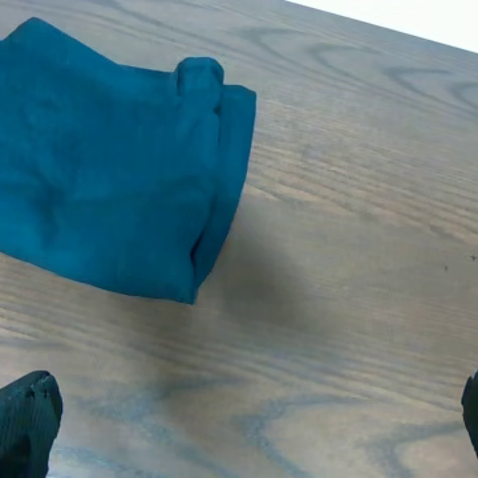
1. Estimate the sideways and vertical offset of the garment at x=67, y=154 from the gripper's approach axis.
176 mm left, 29 mm down
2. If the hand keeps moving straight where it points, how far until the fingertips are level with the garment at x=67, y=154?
approximately 309 mm
